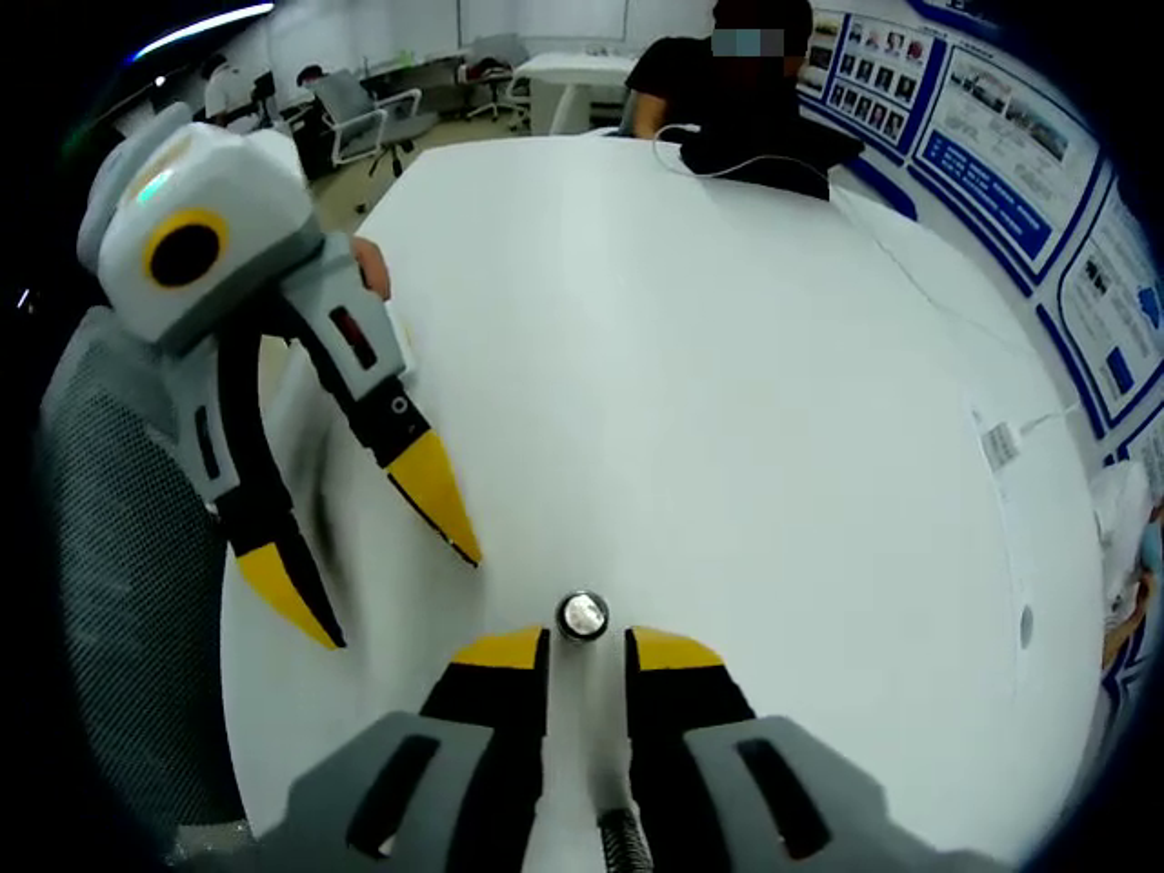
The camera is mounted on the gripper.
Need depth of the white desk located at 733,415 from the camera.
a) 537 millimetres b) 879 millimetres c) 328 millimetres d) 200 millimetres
d)

